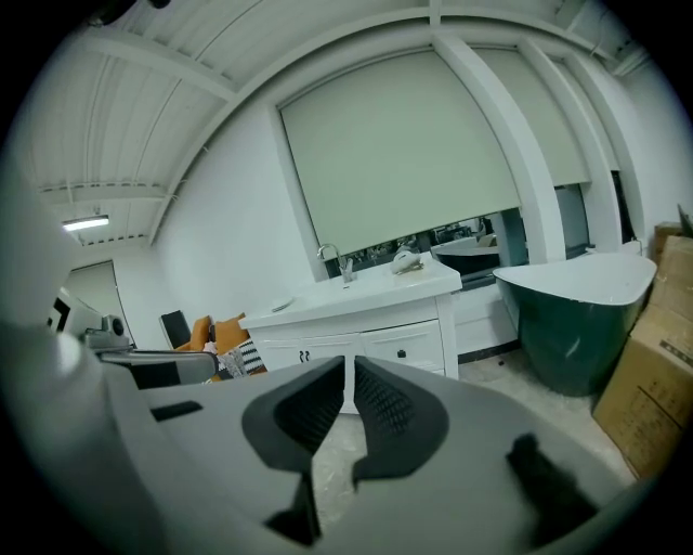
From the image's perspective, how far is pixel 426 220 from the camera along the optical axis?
1.033m

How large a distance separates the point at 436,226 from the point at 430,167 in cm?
41.7

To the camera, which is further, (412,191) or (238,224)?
(238,224)

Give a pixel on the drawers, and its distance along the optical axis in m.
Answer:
(403,348), 0.565 m

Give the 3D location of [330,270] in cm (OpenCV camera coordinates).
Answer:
(-15.7, -5.7, 139.9)

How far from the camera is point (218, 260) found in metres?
1.499

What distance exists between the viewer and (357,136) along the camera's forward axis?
1028 mm

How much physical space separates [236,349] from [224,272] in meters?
0.903

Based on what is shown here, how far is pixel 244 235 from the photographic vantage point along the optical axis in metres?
1.302

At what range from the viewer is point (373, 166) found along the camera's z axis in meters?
1.054

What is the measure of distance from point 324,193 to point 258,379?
135.8 centimetres

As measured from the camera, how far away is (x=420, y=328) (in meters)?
0.531

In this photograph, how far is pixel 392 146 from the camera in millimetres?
979

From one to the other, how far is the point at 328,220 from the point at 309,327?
0.877 metres

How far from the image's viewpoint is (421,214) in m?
1.033

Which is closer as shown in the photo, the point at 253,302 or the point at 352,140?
the point at 352,140

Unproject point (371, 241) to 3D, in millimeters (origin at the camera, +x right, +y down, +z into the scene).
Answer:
(169, -264, 1180)

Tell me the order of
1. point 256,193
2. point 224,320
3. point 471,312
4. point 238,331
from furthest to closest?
point 224,320
point 238,331
point 256,193
point 471,312
